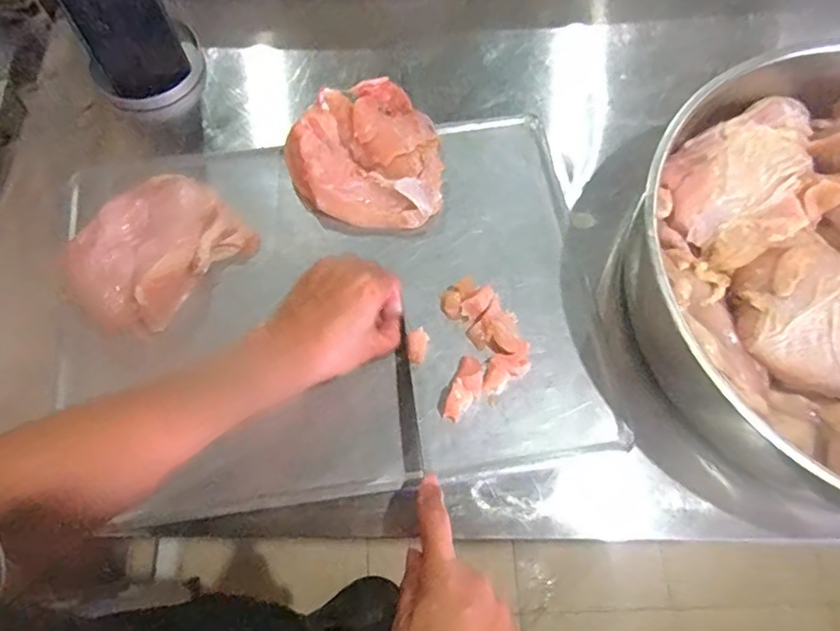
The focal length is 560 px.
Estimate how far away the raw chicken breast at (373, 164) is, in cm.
51.6
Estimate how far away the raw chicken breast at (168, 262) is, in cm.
48.5
